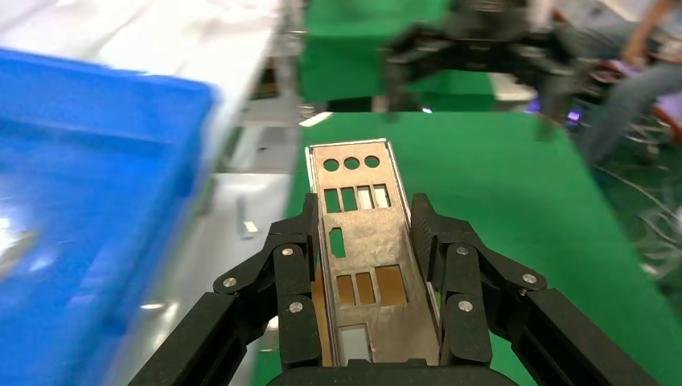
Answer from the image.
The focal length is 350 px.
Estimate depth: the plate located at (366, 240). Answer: 16.1 cm
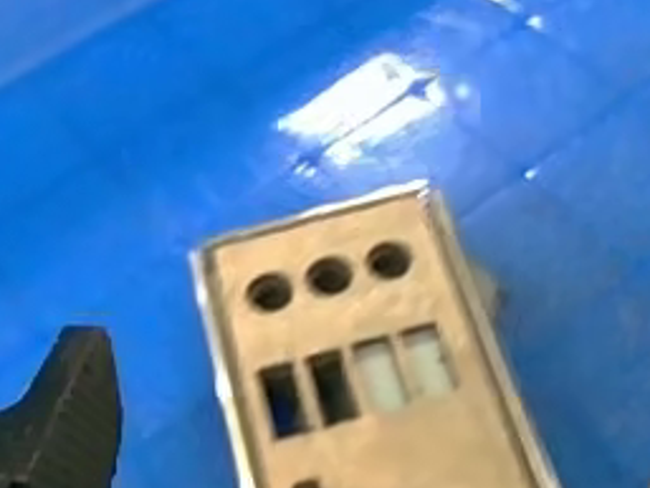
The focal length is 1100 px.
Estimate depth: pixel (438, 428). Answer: 20.1 cm
